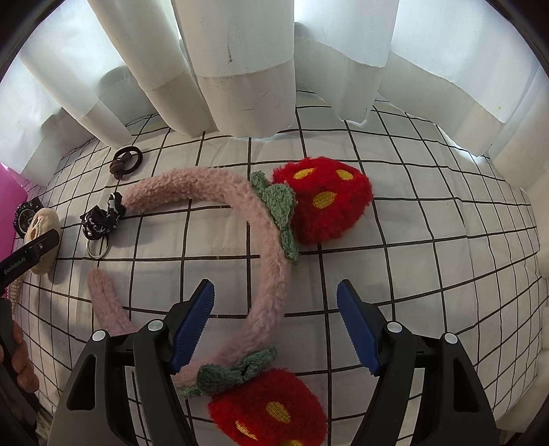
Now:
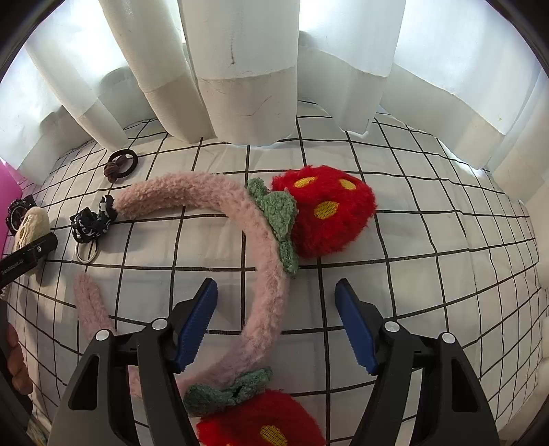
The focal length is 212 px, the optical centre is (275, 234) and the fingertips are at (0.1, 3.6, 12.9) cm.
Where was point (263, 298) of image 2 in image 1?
[267, 283]
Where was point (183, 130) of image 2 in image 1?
[185, 125]
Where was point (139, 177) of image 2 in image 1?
[145, 172]
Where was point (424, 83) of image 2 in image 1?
[423, 71]
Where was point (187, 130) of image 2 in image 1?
[189, 124]
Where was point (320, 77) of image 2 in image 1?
[318, 67]
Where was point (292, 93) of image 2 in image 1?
[290, 86]
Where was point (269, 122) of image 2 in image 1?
[269, 115]
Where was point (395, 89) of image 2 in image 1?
[393, 76]
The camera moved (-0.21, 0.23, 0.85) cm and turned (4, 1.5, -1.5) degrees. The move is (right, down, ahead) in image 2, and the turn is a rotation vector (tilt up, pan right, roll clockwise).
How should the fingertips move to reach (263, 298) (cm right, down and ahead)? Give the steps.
Same point in image 1: (267, 283)
Lens distortion: small
With the camera's turn undone = (267, 283) rotated by (-4, -1.5, 1.5) degrees = (260, 299)
Disparity in x = 260 − 263 = -3 px, too small to triangulate
Depth ≈ 9.1 cm
Right of the camera = (x − centre x) × depth ÷ focal length = (263 − 275) × 9.1 ÷ 212 = -0.5 cm
Down from the camera = (y − centre y) × depth ÷ focal length = (298 − 234) × 9.1 ÷ 212 = 2.7 cm
From the fingertips = (right, down, depth) − fingertips = (-0.5, 2.7, 9.1) − (0.1, 3.6, 12.9) = (-0.6, -0.9, -3.8) cm
Would closing now pinch that exact spot? maybe
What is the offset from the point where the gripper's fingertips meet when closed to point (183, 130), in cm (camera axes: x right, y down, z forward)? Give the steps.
Same point in image 1: (185, 125)
Lens distortion: too large to triangulate
Depth ≈ 16.8 cm
Right of the camera ≈ -8.7 cm
Down from the camera ≈ -9.7 cm
From the fingertips = (right, down, depth) − fingertips = (-8.7, -9.7, 16.8) − (0.1, 3.6, 12.9) = (-8.8, -13.3, 3.9) cm
Would closing now pinch that exact spot? no
